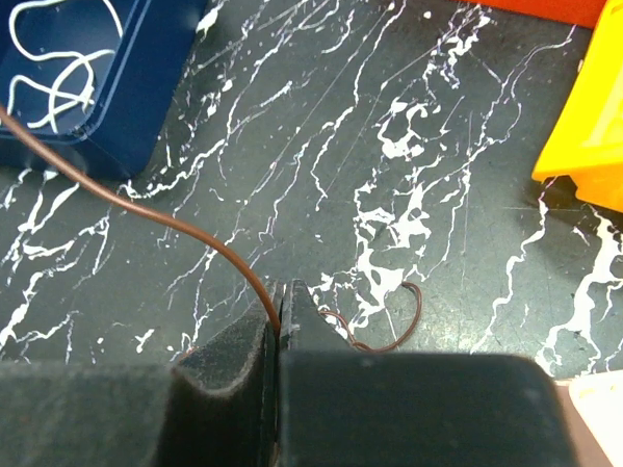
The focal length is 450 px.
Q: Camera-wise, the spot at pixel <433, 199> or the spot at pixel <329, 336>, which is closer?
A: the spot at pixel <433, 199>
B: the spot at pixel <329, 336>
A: B
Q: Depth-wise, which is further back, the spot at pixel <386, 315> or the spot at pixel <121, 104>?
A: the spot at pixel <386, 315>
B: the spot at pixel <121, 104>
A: B
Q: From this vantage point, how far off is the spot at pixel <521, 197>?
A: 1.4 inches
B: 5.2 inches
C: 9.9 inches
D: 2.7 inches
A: C
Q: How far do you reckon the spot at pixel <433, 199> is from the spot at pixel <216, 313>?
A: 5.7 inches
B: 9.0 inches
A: A
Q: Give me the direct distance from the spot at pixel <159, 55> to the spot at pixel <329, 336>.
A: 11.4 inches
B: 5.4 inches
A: A
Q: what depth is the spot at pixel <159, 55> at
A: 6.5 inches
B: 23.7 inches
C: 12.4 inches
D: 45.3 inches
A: C
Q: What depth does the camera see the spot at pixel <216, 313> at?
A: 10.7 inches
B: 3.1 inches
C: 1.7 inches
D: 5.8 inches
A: A
